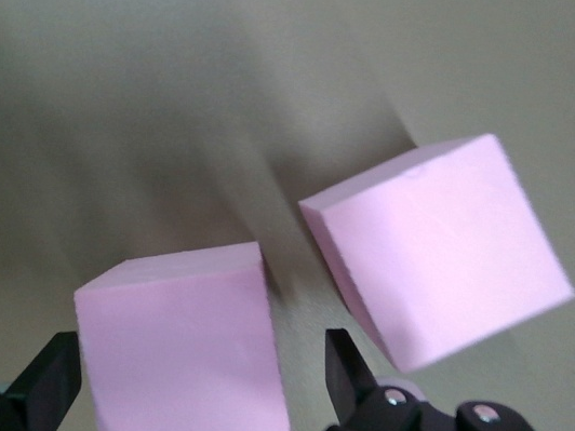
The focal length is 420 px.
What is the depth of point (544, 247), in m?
0.127
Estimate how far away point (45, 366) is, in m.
0.125
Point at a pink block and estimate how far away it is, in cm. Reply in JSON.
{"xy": [181, 351], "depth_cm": 13.7}
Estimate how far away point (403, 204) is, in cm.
13.0
